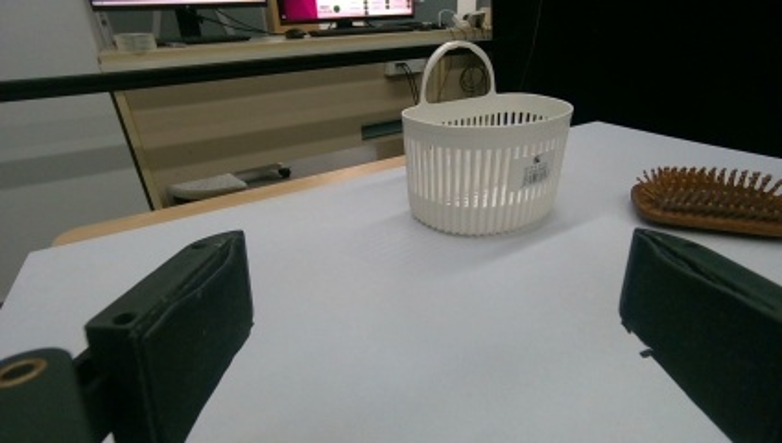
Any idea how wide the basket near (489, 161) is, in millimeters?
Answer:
Best guess: 143 millimeters.
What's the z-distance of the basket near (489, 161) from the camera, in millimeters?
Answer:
Depth: 322 millimeters.
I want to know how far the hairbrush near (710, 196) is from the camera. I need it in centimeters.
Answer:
The depth is 36.1 centimeters.
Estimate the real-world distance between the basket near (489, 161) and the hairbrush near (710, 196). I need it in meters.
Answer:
Roughly 0.217 meters.
